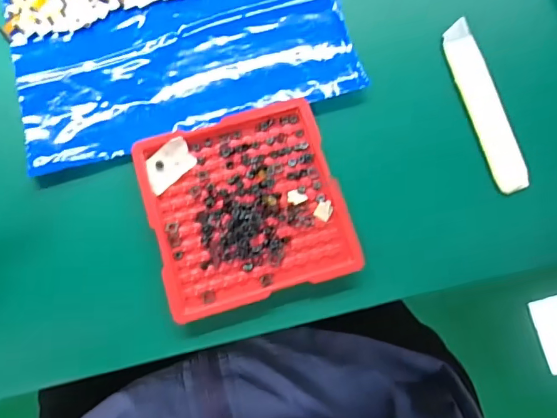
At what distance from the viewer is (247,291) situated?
0.237 m

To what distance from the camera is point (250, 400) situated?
29.1 cm

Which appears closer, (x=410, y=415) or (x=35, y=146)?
(x=35, y=146)

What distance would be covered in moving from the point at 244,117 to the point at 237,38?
5.6 cm

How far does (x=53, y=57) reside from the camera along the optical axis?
0.264 m

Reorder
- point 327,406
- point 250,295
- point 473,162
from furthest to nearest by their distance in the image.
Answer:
point 327,406
point 473,162
point 250,295

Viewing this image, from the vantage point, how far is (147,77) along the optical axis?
26.9 centimetres

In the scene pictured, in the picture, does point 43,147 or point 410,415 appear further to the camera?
point 410,415

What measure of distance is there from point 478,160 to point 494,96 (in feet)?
0.124

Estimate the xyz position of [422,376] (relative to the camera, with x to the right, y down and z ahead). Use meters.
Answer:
(0.104, 0.122, 0.344)

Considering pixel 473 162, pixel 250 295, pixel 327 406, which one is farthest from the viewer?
pixel 327 406

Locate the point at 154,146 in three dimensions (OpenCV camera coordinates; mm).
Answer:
(-68, -35, 249)

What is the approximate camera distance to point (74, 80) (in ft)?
0.867

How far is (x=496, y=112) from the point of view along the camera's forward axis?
26.6cm

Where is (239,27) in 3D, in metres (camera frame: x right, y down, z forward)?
(-0.024, -0.109, 0.277)

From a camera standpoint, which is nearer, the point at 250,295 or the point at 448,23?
the point at 250,295

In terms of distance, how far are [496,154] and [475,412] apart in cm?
18.3

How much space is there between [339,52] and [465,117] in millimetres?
80

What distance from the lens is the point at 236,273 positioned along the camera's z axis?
240mm

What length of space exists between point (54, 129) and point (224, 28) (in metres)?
0.117

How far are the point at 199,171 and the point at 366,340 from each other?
0.202m

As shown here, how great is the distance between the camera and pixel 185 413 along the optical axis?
0.281 m

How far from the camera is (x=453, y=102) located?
0.888 feet
